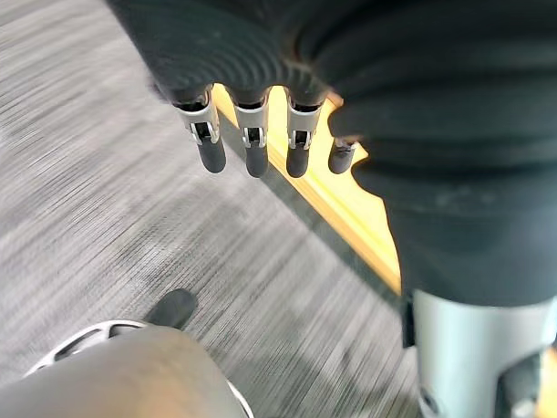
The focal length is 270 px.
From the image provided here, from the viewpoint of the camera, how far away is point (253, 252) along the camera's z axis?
1.882ft

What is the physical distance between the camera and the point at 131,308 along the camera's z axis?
489mm

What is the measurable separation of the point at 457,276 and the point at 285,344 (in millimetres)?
547

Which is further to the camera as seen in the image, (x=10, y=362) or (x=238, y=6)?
(x=10, y=362)

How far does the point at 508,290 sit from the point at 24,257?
63.4 cm

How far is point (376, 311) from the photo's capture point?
0.613 metres

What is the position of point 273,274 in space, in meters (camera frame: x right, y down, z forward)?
(-0.012, 0.138, 0.572)

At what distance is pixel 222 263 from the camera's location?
0.552 metres

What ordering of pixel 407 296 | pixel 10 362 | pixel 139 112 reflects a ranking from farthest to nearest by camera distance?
pixel 139 112, pixel 10 362, pixel 407 296

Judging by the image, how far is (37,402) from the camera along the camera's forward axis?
135 millimetres

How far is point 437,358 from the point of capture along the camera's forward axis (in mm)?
93

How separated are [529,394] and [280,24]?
0.133 m

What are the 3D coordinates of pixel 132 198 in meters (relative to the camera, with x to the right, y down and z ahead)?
(-0.284, -0.020, 0.537)

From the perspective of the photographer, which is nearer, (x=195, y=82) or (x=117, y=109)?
(x=195, y=82)

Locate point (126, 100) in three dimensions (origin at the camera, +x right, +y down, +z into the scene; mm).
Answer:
(-314, -222, 575)

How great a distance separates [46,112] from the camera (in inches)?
20.69

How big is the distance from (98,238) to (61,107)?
267mm

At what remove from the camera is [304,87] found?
8.8 cm

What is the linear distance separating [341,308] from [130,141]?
564mm

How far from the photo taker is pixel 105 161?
0.538 meters

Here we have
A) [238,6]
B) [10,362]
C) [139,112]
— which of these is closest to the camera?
[238,6]

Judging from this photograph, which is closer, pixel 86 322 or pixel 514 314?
pixel 514 314

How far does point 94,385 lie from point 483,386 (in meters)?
0.189
